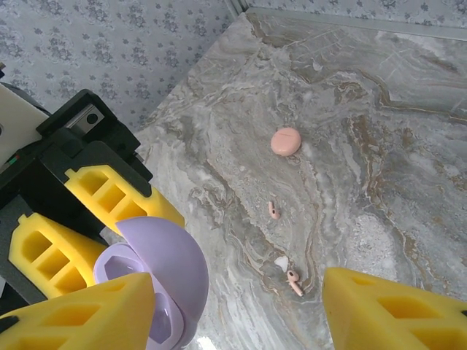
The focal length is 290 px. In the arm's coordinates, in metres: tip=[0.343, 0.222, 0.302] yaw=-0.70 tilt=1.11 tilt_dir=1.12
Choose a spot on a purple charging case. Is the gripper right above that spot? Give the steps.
Purple charging case: at (159, 248)
Where the gripper would land: (358, 340)
Error right in the image ≈ -0.024 m
Error up in the image ≈ 0.013 m
Image right, in the arm's axes = (cos(yaw), sin(yaw)) = (cos(-0.70), sin(-0.70)) = (0.765, -0.644)
Image up, in the arm's axes = (-sin(yaw), cos(yaw)) = (0.644, 0.765)
Move = error right * image right + error up * image up = -0.024 * (0.765, -0.644) + 0.013 * (0.644, 0.765) = (-0.010, 0.025) m
Goal = tip + move = (0.343, 0.222) + (-0.010, 0.025) = (0.333, 0.247) m
Distance to move = sqrt((-0.010)^2 + 0.025^2) = 0.027 m
Lined up (within 0.02 m)? 0.027 >= 0.02, so no
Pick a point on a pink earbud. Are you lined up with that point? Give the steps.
Pink earbud: at (292, 276)
Where the gripper would land: (358, 340)
Error right in the image ≈ -0.059 m
Error up in the image ≈ 0.073 m
Image right, in the arm's axes = (cos(yaw), sin(yaw)) = (cos(-0.70), sin(-0.70)) = (0.765, -0.644)
Image up, in the arm's axes = (-sin(yaw), cos(yaw)) = (0.644, 0.765)
Move = error right * image right + error up * image up = -0.059 * (0.765, -0.644) + 0.073 * (0.644, 0.765) = (0.002, 0.094) m
Goal = tip + move = (0.343, 0.222) + (0.002, 0.094) = (0.345, 0.316) m
Distance to move = sqrt(0.002^2 + 0.094^2) = 0.094 m
Lined up (within 0.02 m)? 0.094 >= 0.02, so no
